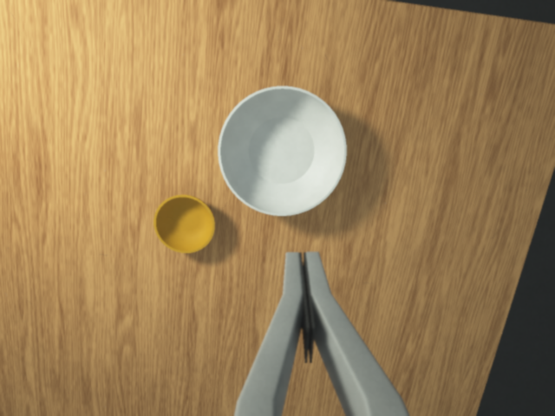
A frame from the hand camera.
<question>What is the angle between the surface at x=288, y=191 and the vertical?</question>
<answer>56 deg</answer>
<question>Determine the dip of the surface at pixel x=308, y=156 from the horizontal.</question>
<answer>0 deg</answer>
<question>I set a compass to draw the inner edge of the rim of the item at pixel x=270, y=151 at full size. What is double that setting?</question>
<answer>149 millimetres</answer>
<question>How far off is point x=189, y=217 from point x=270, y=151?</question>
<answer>144 millimetres</answer>
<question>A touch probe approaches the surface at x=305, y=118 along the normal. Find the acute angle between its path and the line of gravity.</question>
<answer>32 deg</answer>
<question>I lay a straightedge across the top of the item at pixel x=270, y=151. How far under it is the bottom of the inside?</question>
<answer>43 millimetres</answer>
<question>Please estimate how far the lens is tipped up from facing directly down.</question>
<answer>14 deg</answer>
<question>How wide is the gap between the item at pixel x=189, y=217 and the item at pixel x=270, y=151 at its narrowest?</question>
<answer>43 millimetres</answer>
